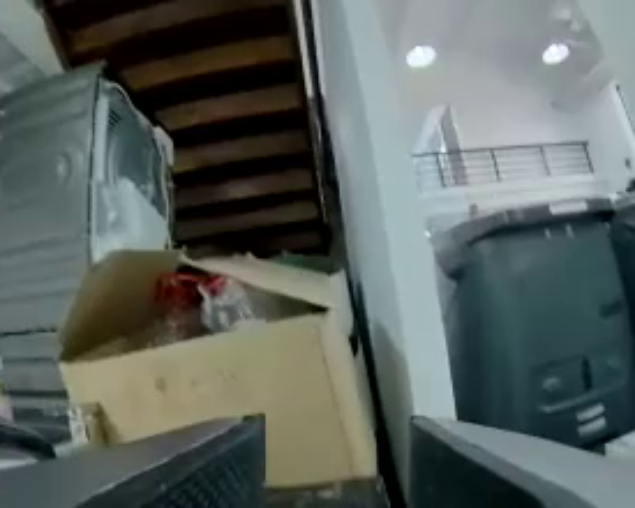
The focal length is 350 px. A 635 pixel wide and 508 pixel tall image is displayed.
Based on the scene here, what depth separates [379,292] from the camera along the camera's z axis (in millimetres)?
1050

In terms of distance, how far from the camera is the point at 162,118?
1.90 metres

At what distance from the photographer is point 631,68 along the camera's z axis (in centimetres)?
74.7

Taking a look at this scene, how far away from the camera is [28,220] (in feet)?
2.97

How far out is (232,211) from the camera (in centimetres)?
243.5

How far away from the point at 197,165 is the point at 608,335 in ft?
7.16

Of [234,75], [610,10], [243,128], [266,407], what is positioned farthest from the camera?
[243,128]

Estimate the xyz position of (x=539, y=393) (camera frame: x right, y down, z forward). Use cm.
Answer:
(58.4, 37.5, 78.9)

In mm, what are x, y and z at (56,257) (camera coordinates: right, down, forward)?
(-754, 11, 888)

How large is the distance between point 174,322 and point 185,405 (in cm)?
38.8

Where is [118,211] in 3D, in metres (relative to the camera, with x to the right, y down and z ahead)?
(-0.632, -0.134, 1.033)

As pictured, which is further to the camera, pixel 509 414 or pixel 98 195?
pixel 98 195

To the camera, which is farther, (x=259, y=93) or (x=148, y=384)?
(x=259, y=93)

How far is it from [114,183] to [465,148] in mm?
5119

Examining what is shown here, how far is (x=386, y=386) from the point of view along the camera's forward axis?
1.13 metres

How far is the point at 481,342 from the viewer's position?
0.90 meters

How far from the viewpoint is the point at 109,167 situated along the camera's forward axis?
3.295ft

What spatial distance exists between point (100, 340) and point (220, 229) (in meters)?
1.75

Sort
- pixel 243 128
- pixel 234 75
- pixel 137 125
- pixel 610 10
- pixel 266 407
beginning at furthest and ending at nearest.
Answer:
pixel 243 128
pixel 234 75
pixel 137 125
pixel 610 10
pixel 266 407

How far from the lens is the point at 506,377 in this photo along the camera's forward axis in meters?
0.83

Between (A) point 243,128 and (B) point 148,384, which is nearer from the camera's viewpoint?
(B) point 148,384

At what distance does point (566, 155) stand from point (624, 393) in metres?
5.73

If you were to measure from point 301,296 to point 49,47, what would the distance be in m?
1.97
